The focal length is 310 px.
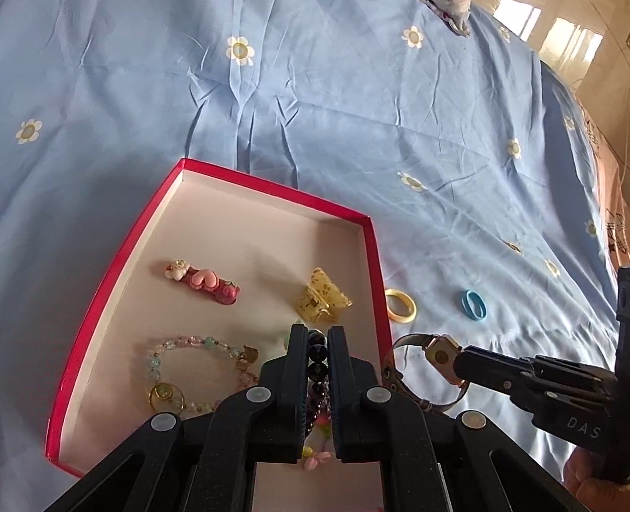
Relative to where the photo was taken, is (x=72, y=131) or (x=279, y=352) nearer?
(x=279, y=352)

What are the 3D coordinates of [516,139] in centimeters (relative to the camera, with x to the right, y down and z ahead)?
(45.2, -26.1, 55.2)

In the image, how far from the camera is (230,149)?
1.243 feet

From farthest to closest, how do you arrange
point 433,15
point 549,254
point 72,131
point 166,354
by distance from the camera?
point 549,254 → point 433,15 → point 72,131 → point 166,354

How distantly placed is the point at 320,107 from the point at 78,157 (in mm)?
355

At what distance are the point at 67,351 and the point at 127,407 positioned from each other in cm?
6.7

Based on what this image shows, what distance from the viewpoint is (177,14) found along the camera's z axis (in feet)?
0.973

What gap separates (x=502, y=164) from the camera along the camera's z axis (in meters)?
0.564

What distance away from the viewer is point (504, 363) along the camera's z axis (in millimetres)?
157

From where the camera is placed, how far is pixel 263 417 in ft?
0.242

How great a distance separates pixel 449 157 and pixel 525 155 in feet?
0.848

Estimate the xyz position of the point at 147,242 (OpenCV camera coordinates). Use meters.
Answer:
(-0.140, -0.011, 0.234)

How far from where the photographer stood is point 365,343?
0.820 ft

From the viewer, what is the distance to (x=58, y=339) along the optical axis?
0.532 feet

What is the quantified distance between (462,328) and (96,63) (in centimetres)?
57.9

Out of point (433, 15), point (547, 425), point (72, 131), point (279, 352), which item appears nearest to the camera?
point (547, 425)

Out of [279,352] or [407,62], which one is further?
[407,62]

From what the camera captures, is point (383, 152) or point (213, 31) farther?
point (383, 152)

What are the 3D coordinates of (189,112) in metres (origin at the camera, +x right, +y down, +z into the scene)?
(-0.169, -0.194, 0.362)

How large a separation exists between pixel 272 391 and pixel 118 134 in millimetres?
397

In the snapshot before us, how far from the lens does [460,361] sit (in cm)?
17.2

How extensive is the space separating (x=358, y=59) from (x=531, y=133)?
0.489 meters

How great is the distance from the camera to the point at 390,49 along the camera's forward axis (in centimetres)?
44.8
